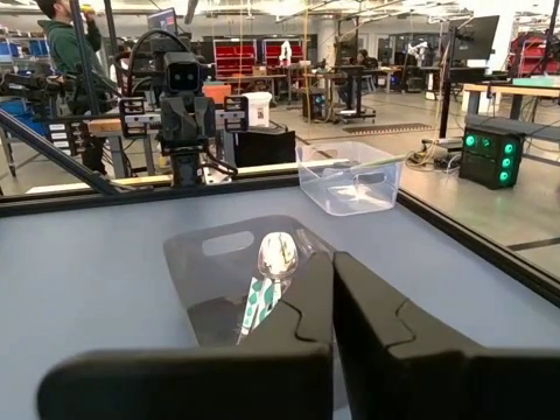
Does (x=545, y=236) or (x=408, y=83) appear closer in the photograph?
(x=545, y=236)

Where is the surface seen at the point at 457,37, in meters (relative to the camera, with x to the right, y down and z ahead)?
(1.743, -1.684, 3.631)

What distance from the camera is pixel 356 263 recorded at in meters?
0.097

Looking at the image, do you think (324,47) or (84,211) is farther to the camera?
(324,47)

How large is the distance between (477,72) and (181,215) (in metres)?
3.837

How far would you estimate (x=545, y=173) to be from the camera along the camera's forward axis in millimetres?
3698

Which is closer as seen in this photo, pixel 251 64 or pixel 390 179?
pixel 390 179

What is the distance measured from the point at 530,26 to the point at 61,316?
194.86 inches

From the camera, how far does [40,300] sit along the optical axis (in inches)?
16.80

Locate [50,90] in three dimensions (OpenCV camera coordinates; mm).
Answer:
(-1622, -846, 2688)

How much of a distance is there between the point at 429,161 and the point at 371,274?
4221 millimetres

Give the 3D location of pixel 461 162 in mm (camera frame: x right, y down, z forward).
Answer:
(1752, -456, 3598)

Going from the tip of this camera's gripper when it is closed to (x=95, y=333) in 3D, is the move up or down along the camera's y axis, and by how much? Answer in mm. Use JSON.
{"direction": "down", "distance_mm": 101}

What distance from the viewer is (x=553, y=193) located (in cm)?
319.0

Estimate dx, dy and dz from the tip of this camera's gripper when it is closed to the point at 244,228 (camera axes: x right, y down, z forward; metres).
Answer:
(-0.051, 0.001, 0.295)

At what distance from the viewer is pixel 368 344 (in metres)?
0.069

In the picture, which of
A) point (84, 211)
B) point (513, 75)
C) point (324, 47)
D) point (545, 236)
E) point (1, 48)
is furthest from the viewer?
point (324, 47)

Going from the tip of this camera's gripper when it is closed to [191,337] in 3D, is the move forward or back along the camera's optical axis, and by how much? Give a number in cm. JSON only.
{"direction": "forward", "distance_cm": 24.8}

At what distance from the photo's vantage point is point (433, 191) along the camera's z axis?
10.988ft

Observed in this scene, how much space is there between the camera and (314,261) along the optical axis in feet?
0.314

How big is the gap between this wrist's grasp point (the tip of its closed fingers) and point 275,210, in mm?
542

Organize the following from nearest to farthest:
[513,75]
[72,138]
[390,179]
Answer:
1. [390,179]
2. [72,138]
3. [513,75]

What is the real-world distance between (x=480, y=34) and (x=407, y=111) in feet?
5.706

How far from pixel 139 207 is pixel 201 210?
12.4cm

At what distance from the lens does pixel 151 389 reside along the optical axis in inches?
1.43

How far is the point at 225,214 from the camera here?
0.643 m

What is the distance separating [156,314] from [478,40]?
4.104 m
